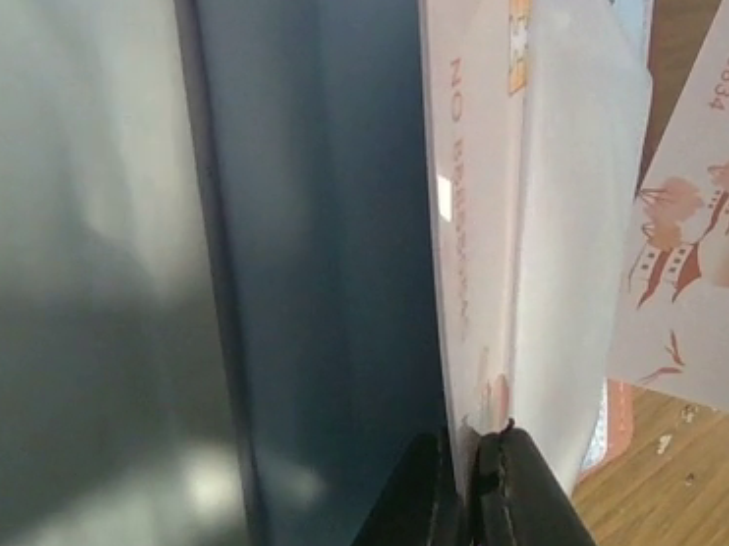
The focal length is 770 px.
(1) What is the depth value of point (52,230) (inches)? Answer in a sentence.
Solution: The range from the camera to point (52,230) is 3.0 inches.
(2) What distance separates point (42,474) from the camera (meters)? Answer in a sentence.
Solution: The depth of point (42,474) is 0.081 meters.
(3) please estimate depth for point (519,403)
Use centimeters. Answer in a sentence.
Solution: The distance between the lens and point (519,403) is 10.5 centimeters.
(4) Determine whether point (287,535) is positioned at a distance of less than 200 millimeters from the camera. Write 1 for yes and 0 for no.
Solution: 1
